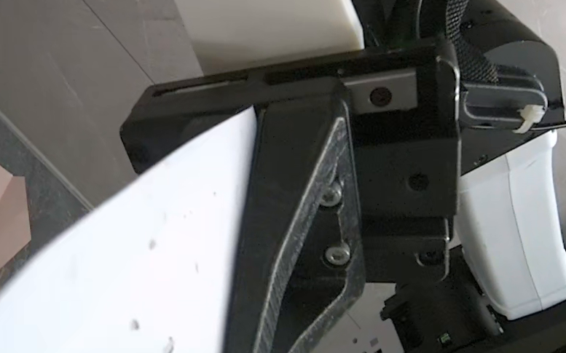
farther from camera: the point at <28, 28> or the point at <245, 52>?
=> The point at <28, 28>
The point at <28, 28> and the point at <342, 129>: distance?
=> About 71.0 cm
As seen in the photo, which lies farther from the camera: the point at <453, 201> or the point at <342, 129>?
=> The point at <453, 201>
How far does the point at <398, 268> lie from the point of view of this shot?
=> About 15.5 cm
